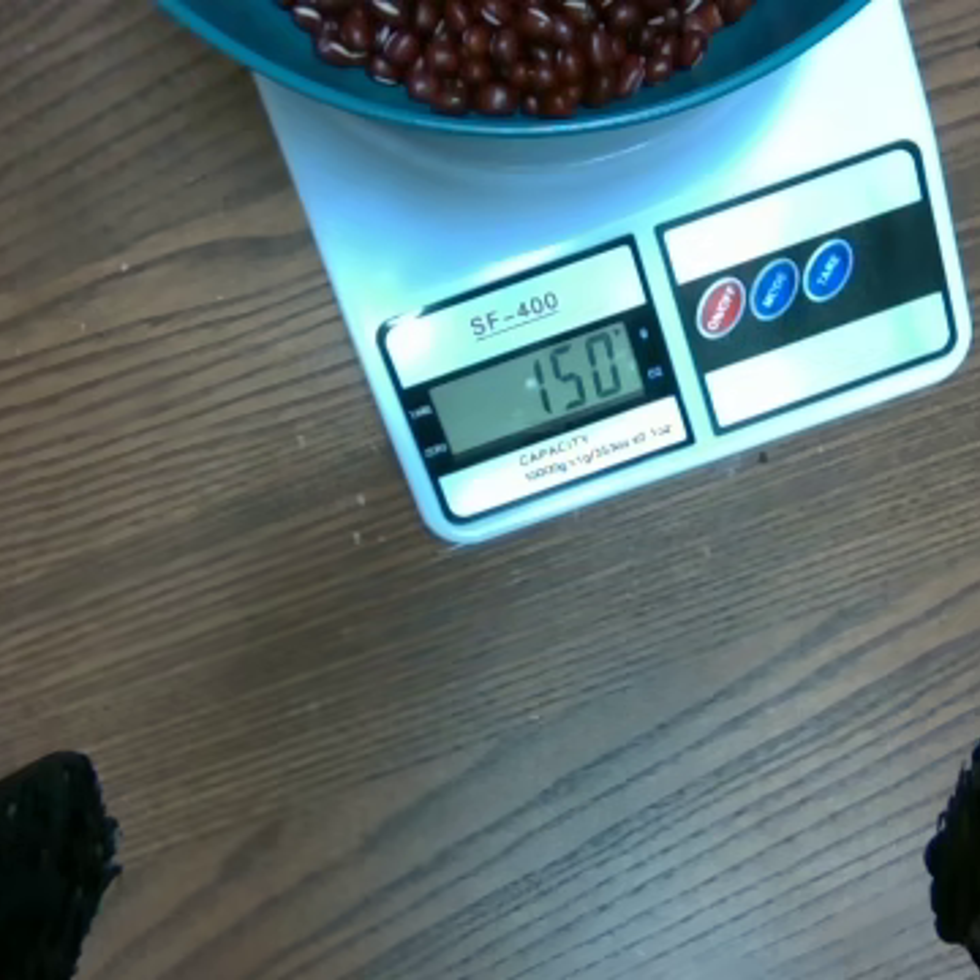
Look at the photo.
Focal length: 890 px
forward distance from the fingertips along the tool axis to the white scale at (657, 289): 151 millimetres
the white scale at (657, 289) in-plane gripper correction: right 29 millimetres, up 20 millimetres
